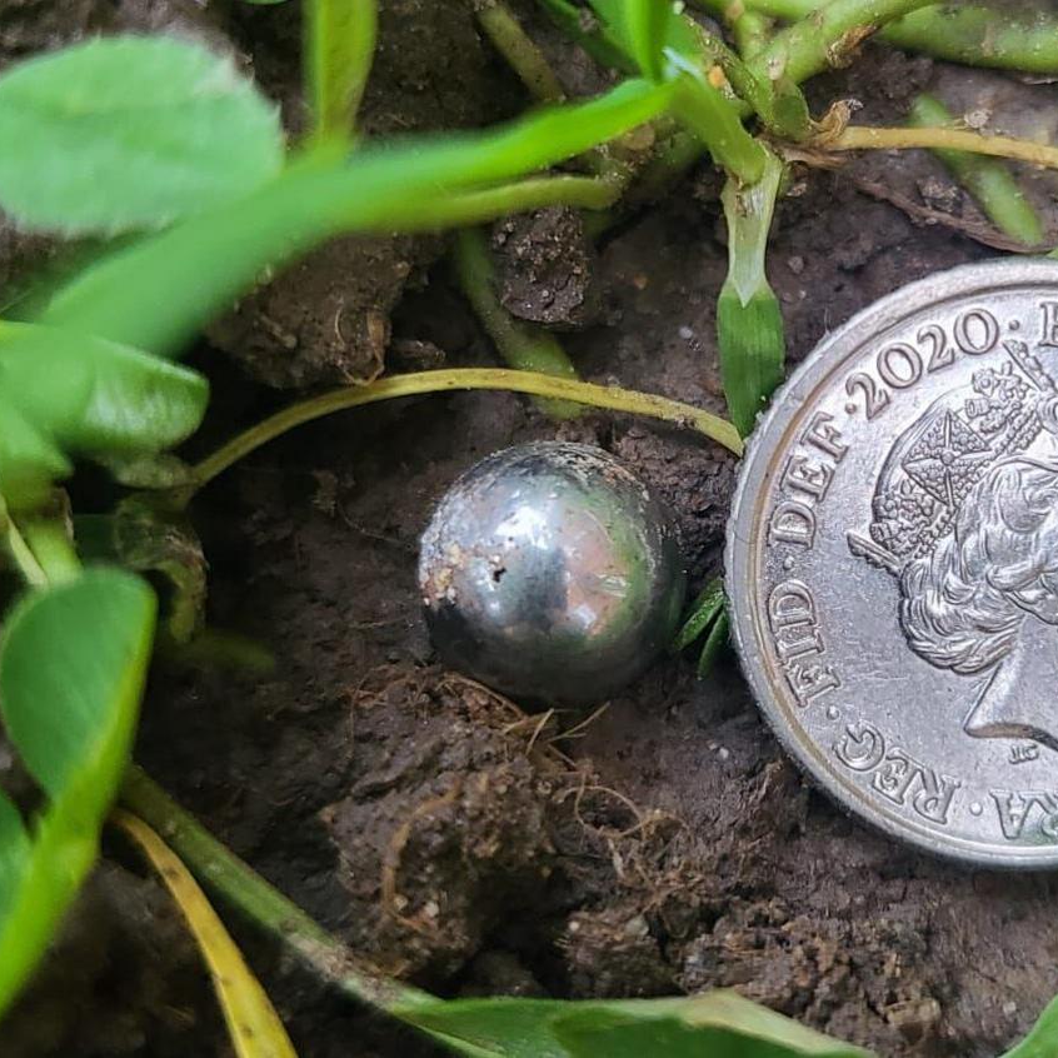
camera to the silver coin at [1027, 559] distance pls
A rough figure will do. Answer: 5 centimetres.
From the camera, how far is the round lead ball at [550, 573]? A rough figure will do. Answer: 5 centimetres.
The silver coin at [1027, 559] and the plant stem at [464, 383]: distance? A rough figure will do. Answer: 2 centimetres.
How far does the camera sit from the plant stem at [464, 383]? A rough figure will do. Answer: 5 centimetres.
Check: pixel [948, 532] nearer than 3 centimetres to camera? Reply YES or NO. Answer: NO.
